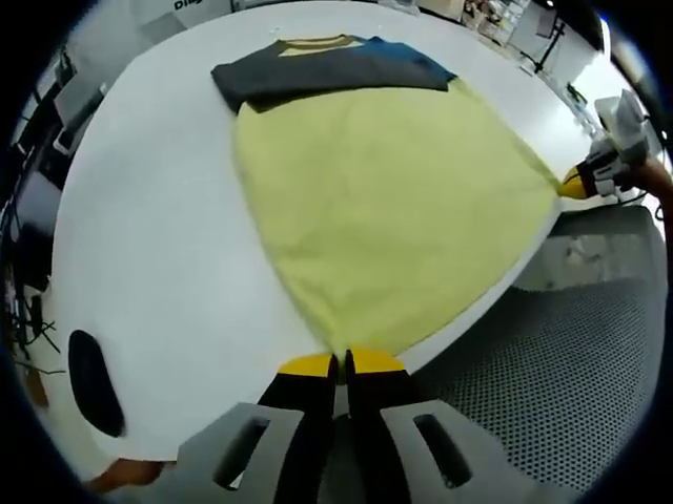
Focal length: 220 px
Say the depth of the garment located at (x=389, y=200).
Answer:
5.7 inches.
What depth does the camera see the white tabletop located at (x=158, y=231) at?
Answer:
5.1 inches.
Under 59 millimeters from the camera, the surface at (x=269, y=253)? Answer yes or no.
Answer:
No.
